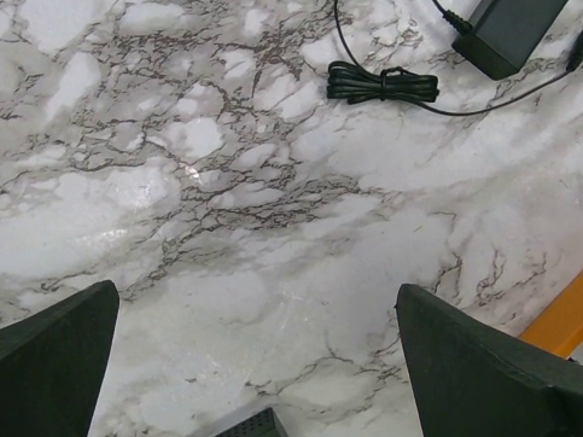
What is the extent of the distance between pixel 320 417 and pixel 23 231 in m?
0.203

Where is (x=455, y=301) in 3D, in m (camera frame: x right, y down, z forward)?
(0.100, 0.051, 0.290)

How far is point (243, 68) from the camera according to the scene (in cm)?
26.2

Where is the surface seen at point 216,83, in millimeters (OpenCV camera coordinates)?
(-41, -74, 261)

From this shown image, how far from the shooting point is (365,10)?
0.268 m

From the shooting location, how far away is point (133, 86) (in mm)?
256

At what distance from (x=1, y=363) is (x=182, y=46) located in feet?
0.692

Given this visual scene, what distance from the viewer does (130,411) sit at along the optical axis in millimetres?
270

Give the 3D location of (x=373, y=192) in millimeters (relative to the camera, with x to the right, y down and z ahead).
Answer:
(48, -15, 278)

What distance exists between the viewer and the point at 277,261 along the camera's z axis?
274 millimetres

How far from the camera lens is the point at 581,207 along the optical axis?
29.5 cm

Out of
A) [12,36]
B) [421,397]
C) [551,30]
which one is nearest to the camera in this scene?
[421,397]

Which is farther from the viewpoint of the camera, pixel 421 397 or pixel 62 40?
pixel 62 40

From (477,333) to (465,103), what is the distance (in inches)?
8.32

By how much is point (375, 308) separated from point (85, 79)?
0.686 feet

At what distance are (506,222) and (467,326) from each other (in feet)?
0.678

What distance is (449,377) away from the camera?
0.105 m

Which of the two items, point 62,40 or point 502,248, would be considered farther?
point 502,248

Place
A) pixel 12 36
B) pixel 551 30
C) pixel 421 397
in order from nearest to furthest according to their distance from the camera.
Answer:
pixel 421 397 → pixel 12 36 → pixel 551 30

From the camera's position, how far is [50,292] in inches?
10.18

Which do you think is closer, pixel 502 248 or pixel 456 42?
pixel 456 42

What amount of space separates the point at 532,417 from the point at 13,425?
9.2 cm

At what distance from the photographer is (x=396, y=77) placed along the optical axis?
0.860ft
